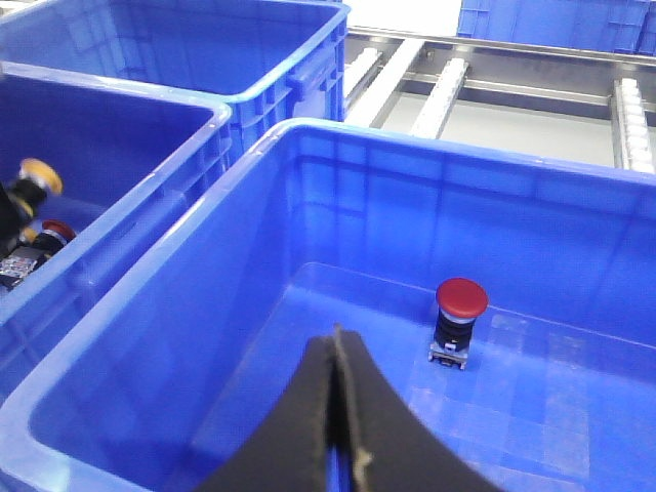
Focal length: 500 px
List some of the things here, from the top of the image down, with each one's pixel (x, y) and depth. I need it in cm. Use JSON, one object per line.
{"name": "blue plastic bin", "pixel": [612, 26], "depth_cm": 98.6}
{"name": "blue plastic bin", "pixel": [272, 62], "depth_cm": 72.1}
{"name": "blue plastic bin", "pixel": [129, 166], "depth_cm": 52.2}
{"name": "blue plastic bin", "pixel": [318, 226], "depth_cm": 46.9}

